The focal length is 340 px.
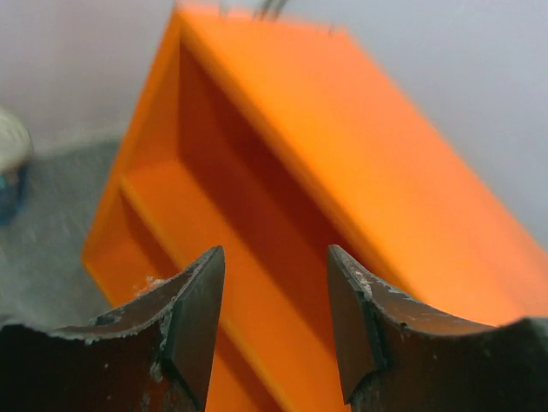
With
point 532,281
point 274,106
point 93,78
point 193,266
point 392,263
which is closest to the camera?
point 193,266

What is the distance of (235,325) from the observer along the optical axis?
283 mm

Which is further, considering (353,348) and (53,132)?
(53,132)

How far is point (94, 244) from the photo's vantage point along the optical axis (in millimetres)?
391

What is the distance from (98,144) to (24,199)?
5.72 inches

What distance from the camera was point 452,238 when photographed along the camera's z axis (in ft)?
0.760

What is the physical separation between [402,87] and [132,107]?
0.438m

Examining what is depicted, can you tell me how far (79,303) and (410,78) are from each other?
0.551m

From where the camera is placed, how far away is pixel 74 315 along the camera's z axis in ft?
1.275

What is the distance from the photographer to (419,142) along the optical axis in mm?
301

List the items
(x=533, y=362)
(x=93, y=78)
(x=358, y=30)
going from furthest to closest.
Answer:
(x=358, y=30)
(x=93, y=78)
(x=533, y=362)

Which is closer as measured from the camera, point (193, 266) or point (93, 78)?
point (193, 266)

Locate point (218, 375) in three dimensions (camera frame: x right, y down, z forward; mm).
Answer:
(-71, 216, 429)

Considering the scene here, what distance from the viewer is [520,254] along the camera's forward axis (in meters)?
0.285

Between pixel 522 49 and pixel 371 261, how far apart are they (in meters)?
0.427

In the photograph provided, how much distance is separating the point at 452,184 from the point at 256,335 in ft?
0.694

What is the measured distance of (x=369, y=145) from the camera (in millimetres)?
241

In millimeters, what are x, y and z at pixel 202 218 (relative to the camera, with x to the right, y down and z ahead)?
(-68, 12, 325)

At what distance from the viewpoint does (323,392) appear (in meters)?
0.293

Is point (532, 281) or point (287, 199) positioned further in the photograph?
point (287, 199)

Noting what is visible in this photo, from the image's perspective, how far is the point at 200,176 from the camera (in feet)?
1.159

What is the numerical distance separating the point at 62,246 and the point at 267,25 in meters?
0.360

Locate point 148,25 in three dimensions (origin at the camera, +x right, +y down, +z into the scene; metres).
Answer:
(-0.161, -0.232, 0.435)
